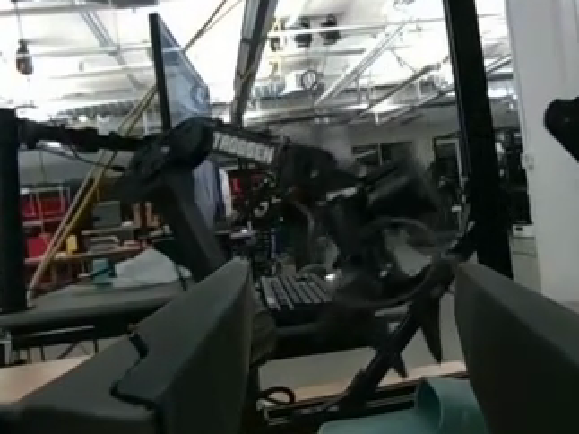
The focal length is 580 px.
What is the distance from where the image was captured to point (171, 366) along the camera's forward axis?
0.07 metres

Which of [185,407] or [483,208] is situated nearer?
[185,407]

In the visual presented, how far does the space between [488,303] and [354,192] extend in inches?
21.66

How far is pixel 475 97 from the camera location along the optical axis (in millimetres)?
742

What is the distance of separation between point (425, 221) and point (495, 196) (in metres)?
0.21

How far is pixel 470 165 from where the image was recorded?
76.1 cm

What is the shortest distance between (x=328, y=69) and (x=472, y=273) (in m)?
5.03

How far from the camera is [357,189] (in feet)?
2.09

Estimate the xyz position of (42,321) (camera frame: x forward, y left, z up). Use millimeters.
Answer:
(1140, 477, -201)

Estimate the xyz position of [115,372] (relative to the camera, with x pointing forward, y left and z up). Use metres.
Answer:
(0.067, 0.020, -0.017)

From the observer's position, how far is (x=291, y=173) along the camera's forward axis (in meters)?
0.67

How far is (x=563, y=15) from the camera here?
127.89 inches

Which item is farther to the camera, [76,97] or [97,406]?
[76,97]

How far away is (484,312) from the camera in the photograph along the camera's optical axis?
0.302 ft

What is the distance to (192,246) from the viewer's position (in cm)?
71.8

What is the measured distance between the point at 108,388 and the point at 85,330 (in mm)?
1162

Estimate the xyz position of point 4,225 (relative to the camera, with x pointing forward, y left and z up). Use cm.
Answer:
(111.5, 54.2, -1.4)

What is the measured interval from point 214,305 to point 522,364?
44mm

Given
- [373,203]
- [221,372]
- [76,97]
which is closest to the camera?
[221,372]

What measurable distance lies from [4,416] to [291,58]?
5.03 metres

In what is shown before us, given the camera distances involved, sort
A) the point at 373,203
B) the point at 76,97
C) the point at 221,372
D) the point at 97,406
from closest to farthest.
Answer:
the point at 97,406, the point at 221,372, the point at 373,203, the point at 76,97

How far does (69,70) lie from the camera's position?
4.67 m
